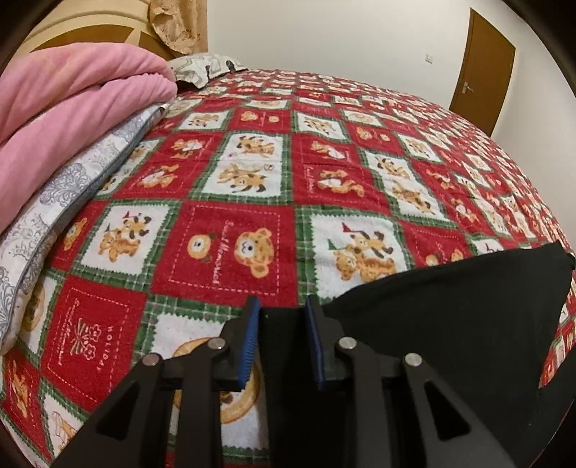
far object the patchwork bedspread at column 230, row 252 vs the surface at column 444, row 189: The surface at column 444, row 189
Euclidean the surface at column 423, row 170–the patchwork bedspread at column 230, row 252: 303 mm
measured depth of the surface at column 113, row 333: 102 mm
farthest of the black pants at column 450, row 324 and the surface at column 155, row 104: The surface at column 155, row 104
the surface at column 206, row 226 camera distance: 164 mm
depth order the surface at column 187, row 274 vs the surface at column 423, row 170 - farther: The surface at column 423, row 170
